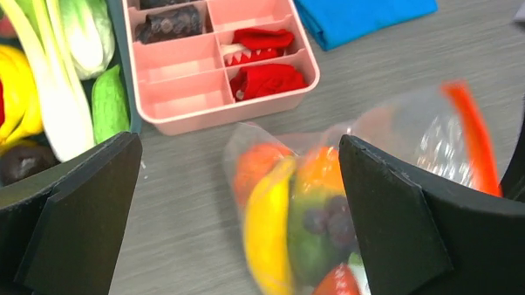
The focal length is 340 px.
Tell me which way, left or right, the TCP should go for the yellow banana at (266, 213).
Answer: right
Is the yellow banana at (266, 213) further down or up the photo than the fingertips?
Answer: down
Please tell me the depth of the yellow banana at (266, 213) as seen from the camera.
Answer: 29.5 cm
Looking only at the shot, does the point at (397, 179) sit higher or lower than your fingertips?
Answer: lower
